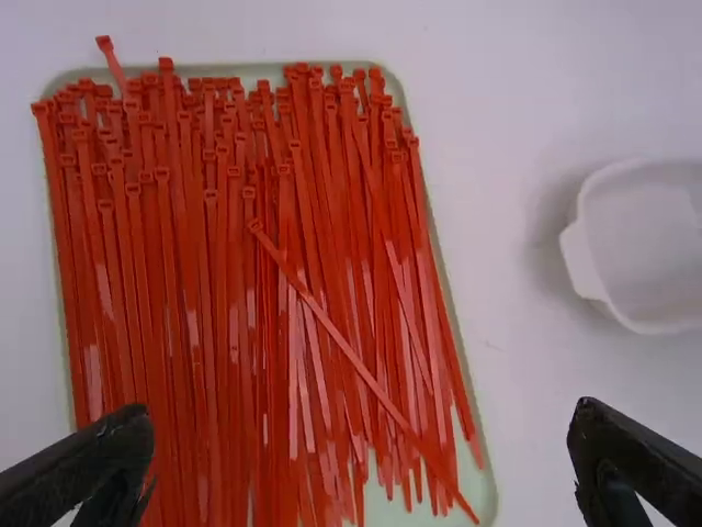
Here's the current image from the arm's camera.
- Which way should I slide the crop box to centre the white dish located at (x=642, y=243), left or right?
Options: right | left
- right
- Which way should the camera turn, left or right, for the white dish located at (x=642, y=243) to still be visible after whatever is at the centre of the current view has left the frame?
Options: right | left
- right
